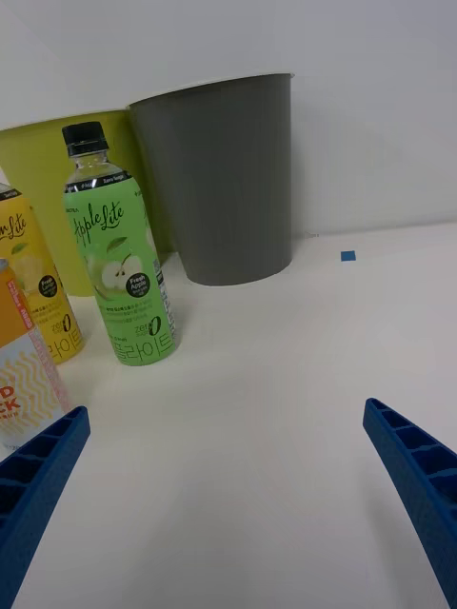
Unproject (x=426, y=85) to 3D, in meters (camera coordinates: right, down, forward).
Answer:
(0.264, -0.293, 0.491)

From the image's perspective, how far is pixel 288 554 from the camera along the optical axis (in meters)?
0.18

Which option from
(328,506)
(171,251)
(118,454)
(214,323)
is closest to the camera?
(328,506)

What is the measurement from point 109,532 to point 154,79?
1.882ft

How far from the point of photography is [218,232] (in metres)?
0.45

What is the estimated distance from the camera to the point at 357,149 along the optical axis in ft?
1.78

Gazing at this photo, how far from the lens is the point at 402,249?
0.49 m

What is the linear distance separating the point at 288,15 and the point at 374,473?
21.68 inches

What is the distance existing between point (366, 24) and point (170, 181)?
1.075 feet

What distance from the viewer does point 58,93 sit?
575 mm

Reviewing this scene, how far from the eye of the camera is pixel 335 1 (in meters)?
0.47

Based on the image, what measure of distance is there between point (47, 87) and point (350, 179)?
489 millimetres

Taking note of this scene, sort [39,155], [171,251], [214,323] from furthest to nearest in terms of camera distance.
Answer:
[171,251] → [39,155] → [214,323]

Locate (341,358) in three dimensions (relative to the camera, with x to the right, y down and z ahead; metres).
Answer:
(0.094, 0.043, 0.306)

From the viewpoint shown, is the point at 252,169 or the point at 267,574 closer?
the point at 267,574

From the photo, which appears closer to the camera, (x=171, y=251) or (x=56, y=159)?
(x=56, y=159)

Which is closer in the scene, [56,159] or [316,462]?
[316,462]

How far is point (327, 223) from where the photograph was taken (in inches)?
23.52

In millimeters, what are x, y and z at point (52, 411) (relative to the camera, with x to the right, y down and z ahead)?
(-122, 74, 260)

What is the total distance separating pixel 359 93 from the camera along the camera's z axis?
50.9 cm

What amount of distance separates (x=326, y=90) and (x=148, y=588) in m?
0.58

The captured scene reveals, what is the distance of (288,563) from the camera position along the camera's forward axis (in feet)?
0.57

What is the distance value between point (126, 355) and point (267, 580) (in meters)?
0.22
